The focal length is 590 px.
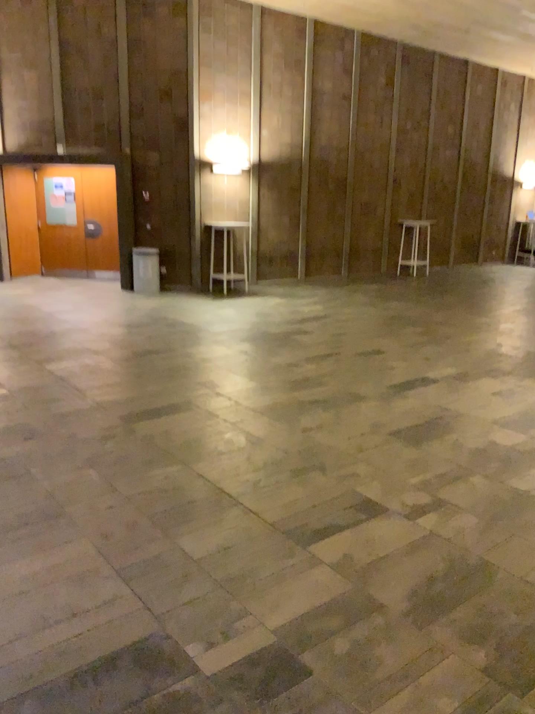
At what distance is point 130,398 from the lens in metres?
4.72

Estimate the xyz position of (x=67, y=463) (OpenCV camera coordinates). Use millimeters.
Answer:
(-1202, 686, 3568)

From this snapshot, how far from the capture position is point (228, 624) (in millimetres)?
2217

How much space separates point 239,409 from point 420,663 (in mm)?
2646

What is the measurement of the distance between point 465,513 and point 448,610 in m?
0.83

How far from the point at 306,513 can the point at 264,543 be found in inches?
14.3

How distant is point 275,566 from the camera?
2594mm

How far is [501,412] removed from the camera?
4.54m

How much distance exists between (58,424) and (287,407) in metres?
1.68

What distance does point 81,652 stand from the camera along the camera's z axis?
2.06m

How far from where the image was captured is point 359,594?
7.90 feet

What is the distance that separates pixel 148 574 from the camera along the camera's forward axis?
2512 millimetres

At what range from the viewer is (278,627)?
2205mm

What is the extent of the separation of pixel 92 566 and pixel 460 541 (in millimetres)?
1691

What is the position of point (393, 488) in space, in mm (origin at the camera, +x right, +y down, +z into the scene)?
(713, 783, 3338)

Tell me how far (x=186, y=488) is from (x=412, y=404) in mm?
2142

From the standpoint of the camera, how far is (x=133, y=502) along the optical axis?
312cm

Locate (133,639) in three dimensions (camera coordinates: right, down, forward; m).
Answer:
(-0.48, 1.05, 2.14)
